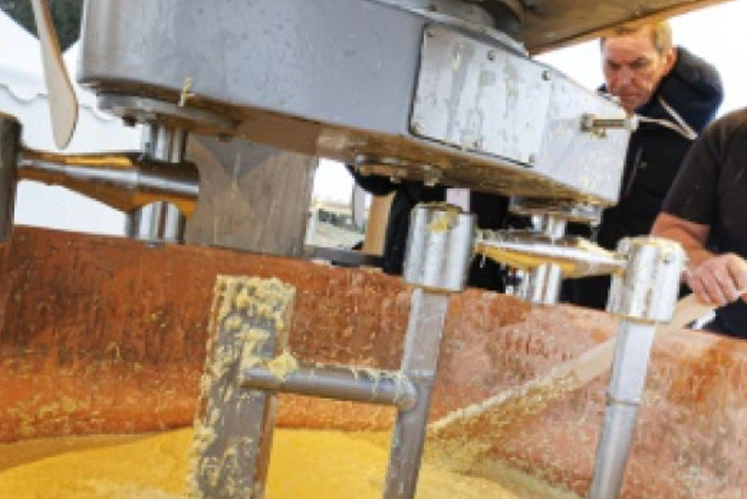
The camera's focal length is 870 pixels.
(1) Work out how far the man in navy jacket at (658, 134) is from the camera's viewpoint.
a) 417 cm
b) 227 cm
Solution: b
